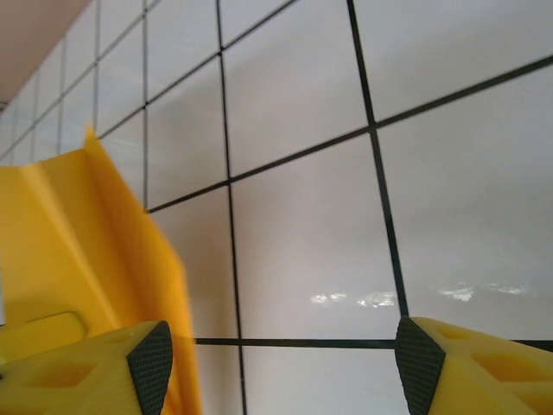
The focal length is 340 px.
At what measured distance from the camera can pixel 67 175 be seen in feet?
0.58

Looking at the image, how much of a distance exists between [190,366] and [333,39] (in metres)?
0.19

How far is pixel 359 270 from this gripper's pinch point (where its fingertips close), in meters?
0.08

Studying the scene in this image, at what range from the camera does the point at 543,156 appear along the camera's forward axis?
123 mm

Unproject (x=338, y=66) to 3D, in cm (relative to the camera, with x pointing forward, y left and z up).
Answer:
(18.3, -3.3, 7.8)

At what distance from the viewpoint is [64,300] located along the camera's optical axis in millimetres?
174

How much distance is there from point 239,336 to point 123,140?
223mm

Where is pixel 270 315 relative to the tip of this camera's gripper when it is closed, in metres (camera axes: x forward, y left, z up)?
(0.098, 0.006, -0.024)

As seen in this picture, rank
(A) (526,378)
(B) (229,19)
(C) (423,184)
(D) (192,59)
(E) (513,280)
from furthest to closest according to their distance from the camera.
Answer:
(D) (192,59) > (B) (229,19) > (C) (423,184) > (E) (513,280) > (A) (526,378)

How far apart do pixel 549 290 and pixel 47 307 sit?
21.8 centimetres

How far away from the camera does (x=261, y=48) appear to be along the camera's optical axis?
0.22 meters

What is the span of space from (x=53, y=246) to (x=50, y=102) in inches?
15.55

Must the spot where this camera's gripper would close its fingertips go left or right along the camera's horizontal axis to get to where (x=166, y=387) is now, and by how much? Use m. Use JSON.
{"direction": "left", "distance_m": 0.031}

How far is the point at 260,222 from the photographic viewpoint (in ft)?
0.67

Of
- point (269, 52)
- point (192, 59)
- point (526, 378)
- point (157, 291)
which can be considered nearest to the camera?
point (526, 378)

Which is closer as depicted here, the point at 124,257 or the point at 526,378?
the point at 526,378

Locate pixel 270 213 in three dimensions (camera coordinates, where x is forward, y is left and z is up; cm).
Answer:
(19.9, 0.3, -0.1)

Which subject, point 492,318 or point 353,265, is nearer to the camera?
point 492,318

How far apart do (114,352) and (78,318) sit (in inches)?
5.01

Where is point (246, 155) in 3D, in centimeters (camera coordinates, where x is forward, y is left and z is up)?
(21.8, 1.9, 3.6)

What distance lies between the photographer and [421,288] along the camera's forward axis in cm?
14.3

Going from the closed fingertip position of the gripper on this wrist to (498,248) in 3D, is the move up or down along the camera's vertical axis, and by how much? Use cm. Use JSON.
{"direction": "up", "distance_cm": 2.0}

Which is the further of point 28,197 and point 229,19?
point 229,19

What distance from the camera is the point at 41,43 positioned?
516 millimetres

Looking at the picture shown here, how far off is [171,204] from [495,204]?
0.696ft

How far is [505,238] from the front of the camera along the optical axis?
0.416 feet

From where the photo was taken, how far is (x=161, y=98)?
29.0cm
